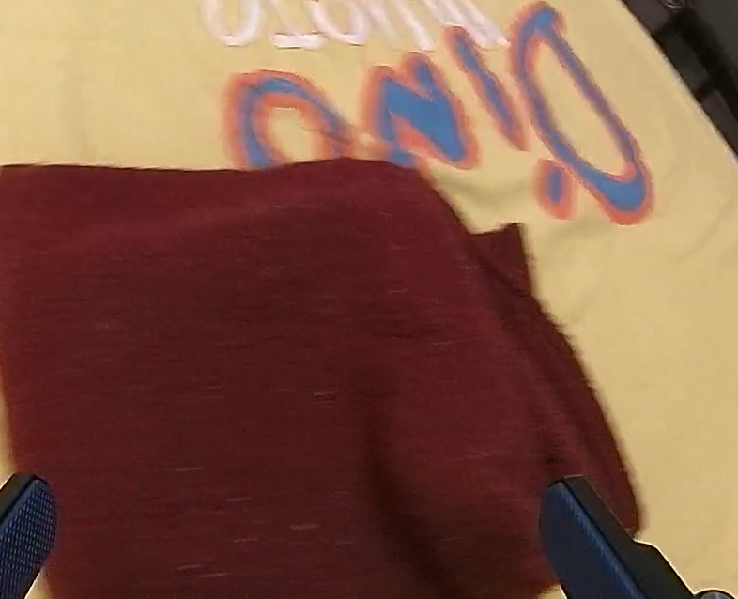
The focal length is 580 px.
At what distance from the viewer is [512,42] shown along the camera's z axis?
19.06 inches

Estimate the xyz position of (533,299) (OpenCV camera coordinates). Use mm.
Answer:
(92, 0, 315)

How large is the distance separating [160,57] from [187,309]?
0.713 feet

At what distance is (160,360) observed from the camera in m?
0.199

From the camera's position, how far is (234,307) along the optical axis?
0.218 m

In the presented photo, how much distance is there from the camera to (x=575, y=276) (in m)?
0.383

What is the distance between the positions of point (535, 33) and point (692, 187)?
0.210m

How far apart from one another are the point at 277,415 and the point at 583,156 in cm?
35.6

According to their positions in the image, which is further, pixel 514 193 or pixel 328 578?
pixel 514 193

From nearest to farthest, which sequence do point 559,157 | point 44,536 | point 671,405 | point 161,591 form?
point 44,536
point 161,591
point 671,405
point 559,157

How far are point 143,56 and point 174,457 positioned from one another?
0.274m

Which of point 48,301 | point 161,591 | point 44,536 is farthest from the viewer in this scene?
point 48,301

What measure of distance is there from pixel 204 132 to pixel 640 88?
18.03 inches

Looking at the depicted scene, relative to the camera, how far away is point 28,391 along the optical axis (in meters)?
0.188

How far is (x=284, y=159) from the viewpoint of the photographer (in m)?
0.336

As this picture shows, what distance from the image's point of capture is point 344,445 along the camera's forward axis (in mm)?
208

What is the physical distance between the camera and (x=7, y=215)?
0.747 ft

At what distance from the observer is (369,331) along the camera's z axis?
0.231 metres

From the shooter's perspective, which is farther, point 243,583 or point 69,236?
point 69,236

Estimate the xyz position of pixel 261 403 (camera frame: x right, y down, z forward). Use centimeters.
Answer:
(-3.8, 3.7, 20.4)

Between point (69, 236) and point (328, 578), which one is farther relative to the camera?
point (69, 236)

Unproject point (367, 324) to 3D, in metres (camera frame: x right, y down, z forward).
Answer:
(0.000, 0.010, 0.232)

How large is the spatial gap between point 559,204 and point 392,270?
0.205m
